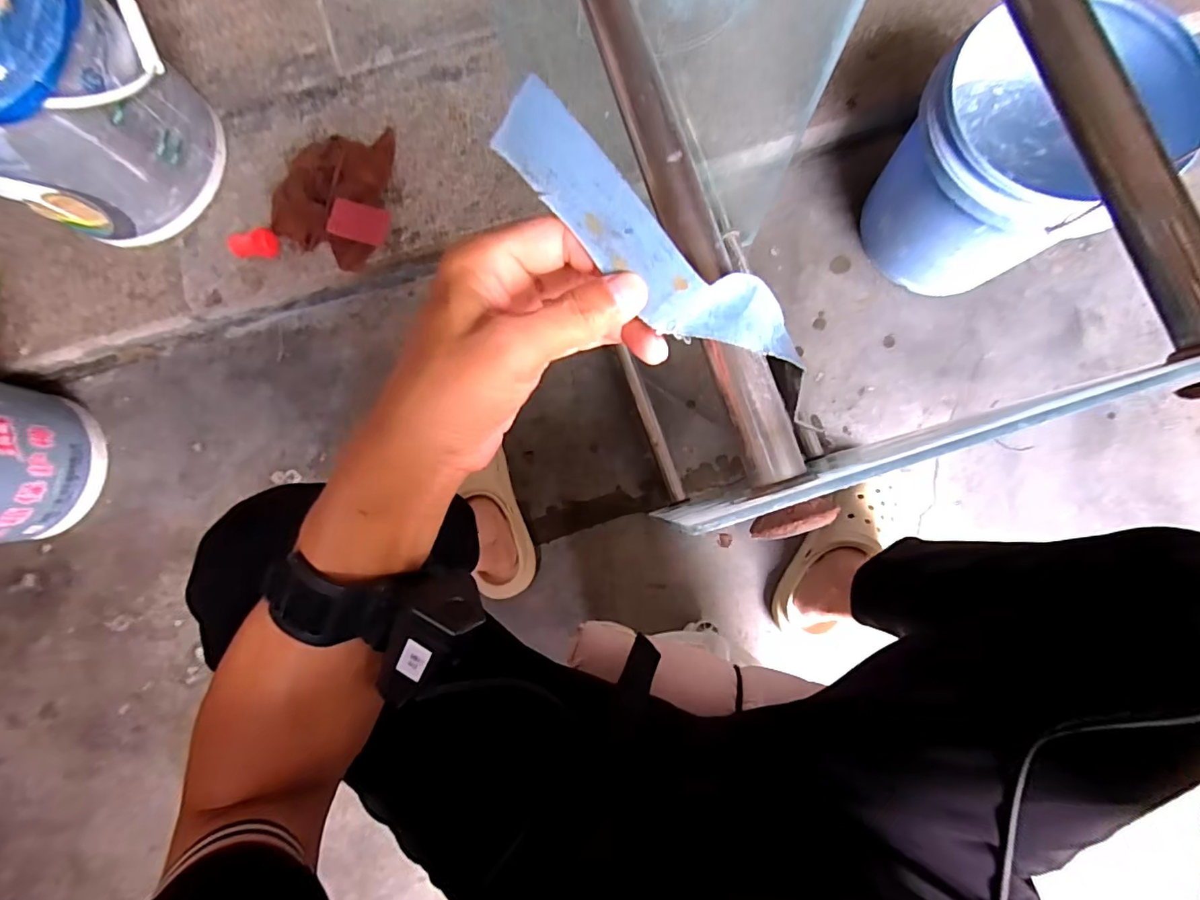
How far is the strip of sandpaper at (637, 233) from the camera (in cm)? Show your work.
Edge pixels: (510, 102), (803, 367)
Real span ~ 16.3 cm
Span in pixels = sqrt((803 - 510)**2 + (367 - 102)**2) = 395 px
Focal length ~ 520 px
Depth = focal length * real span / span in pixels = 520 * 16.3 / 395 = 21.5 cm
